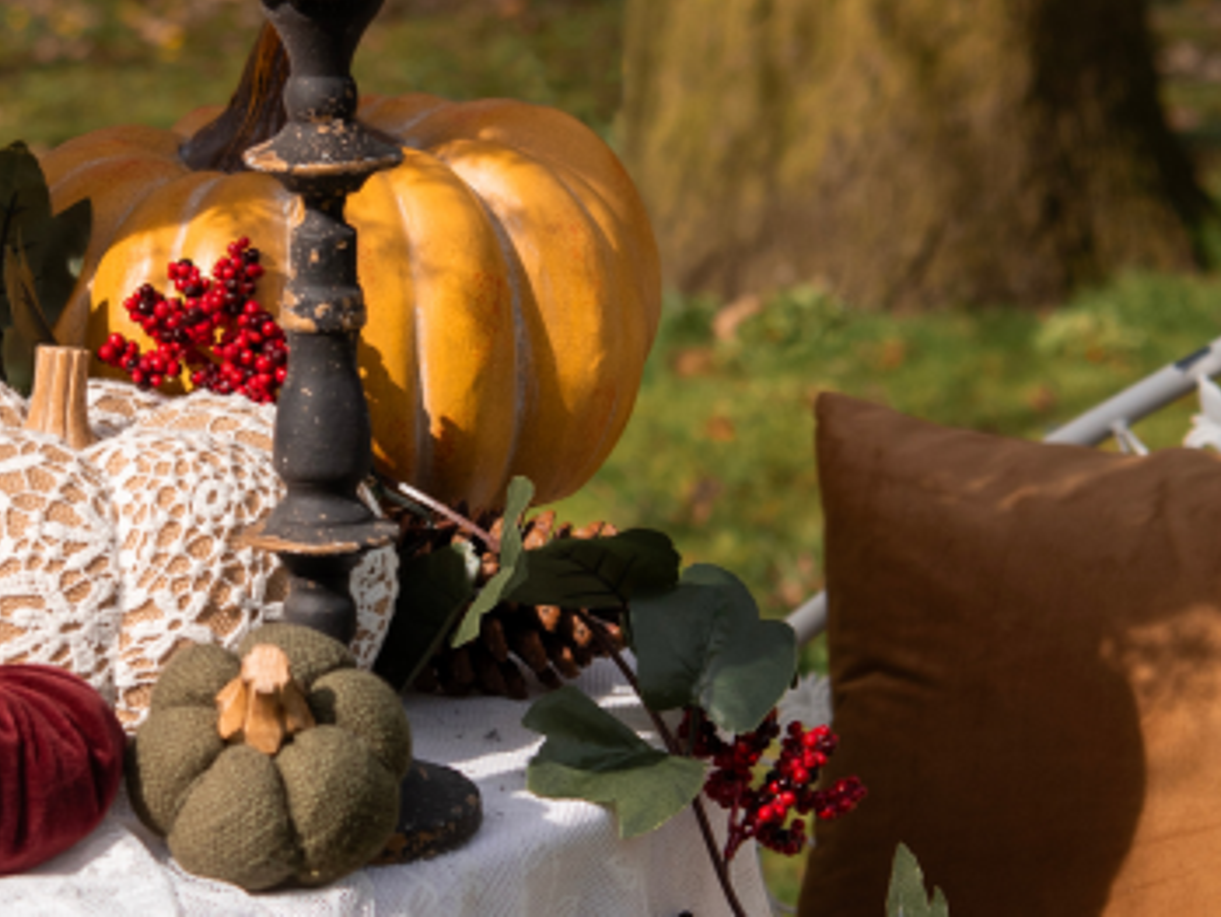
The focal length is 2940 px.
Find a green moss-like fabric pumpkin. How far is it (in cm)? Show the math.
Position in the image: (271, 761)
Opposite edges: (134, 754), (407, 764)
Size in pixels = √((407 − 134)² + (764 − 754)²) = 273 px
Physical size ≈ 9.1 cm
Distance = focal length × physical size ÷ size in pixels = 2940 × 9.1 ÷ 273 = 98.0 cm
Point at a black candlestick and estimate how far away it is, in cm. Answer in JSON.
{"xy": [330, 316], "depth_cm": 105.3}
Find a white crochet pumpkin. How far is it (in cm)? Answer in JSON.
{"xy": [26, 526], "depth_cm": 104.1}
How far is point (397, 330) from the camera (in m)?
1.271
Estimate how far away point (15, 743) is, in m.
0.953
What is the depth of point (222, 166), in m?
1.340
